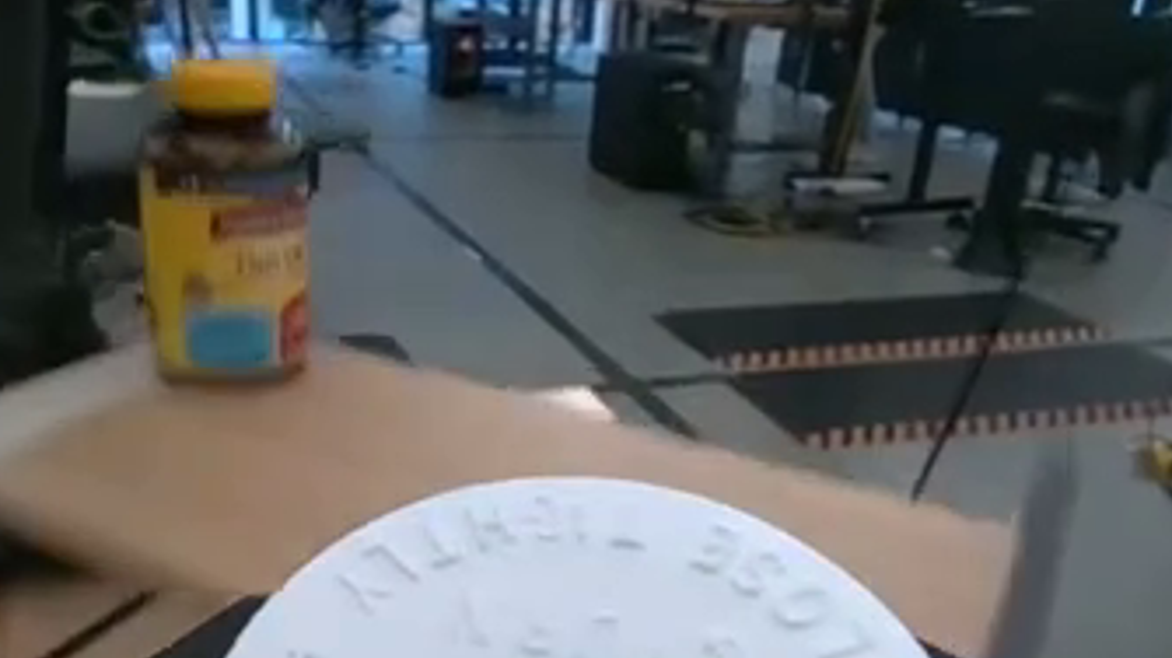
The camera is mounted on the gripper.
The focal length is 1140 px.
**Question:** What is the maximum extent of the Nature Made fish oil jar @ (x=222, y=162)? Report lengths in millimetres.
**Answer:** Around 132 mm, longest side.

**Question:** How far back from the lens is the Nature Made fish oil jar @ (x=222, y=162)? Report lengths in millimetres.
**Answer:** It's 462 mm away.

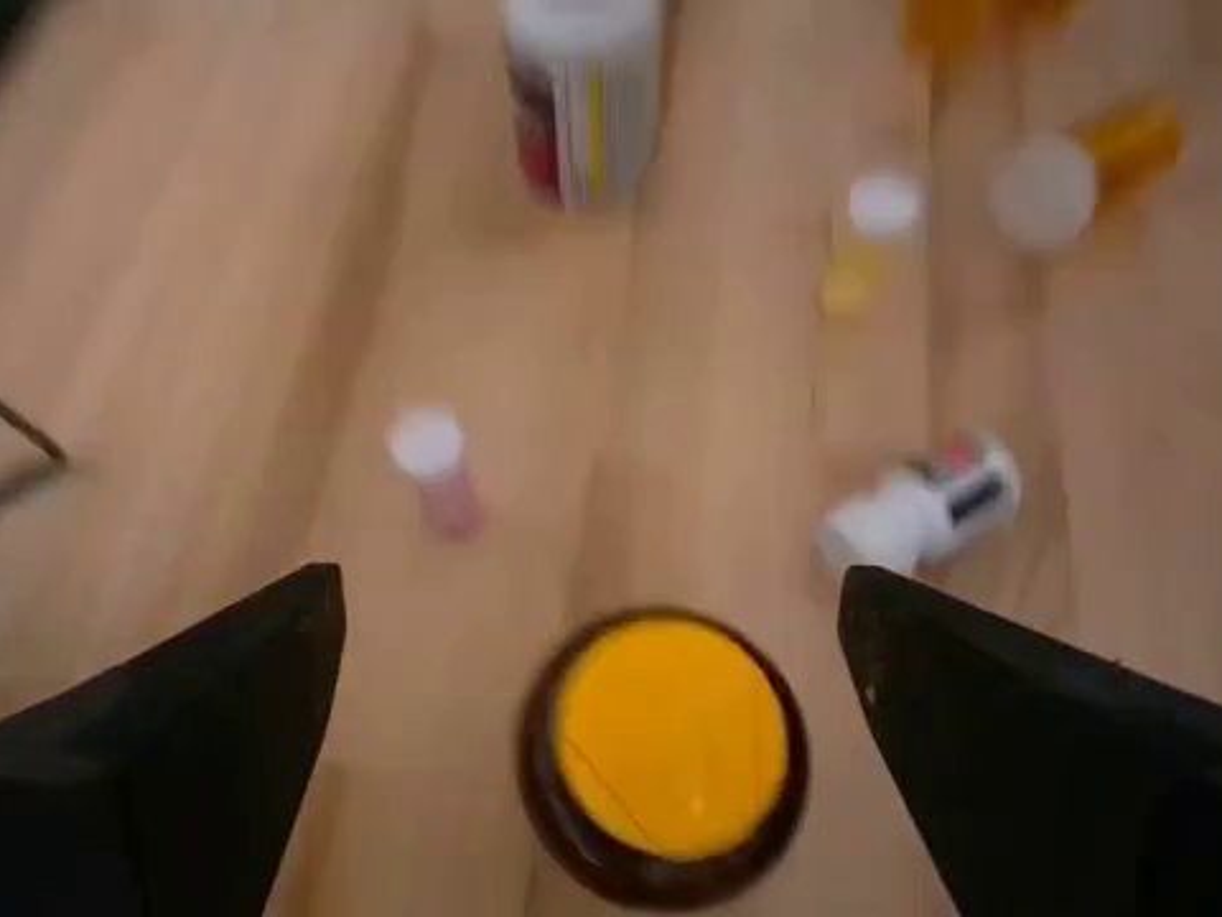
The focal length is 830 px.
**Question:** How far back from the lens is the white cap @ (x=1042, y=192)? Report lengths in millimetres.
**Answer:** It's 356 mm away.

